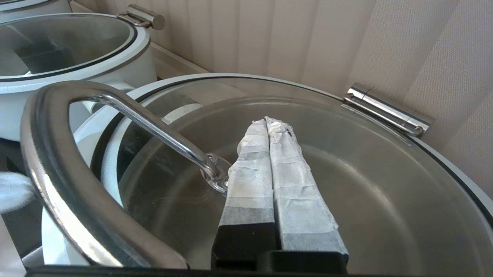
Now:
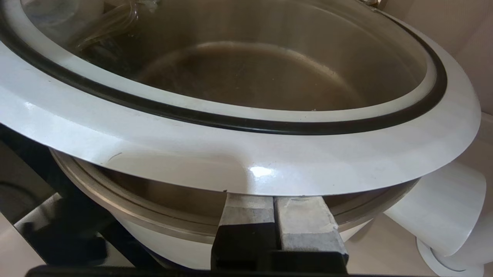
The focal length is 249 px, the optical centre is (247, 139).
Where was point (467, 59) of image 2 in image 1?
out of view
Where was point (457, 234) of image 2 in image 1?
out of view
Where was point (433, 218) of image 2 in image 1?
out of view
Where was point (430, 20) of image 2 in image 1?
[483, 145]
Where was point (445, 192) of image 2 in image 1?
out of view
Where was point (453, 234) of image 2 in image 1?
out of view
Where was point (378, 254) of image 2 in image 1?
out of view
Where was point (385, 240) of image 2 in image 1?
out of view
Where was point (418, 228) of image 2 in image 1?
out of view
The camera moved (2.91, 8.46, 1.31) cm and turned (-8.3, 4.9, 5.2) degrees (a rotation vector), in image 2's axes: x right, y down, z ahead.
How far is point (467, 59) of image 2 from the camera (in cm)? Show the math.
Same point in image 1: out of view, so can't triangulate
Depth ≈ 29.7 cm
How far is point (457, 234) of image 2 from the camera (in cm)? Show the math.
Same point in image 1: out of view, so can't triangulate
Depth ≈ 16.0 cm
